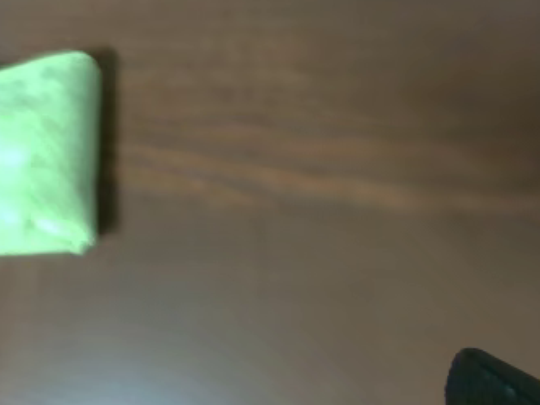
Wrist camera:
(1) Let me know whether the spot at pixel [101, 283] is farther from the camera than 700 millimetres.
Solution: No.
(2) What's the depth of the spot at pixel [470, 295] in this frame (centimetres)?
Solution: About 30.2 centimetres.
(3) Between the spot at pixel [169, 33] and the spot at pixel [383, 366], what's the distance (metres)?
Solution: About 0.251 metres.
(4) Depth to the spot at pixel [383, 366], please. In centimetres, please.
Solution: About 29.7 centimetres.
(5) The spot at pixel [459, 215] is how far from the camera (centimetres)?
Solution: About 31.2 centimetres.
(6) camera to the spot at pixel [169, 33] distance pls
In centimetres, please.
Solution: About 36.0 centimetres.
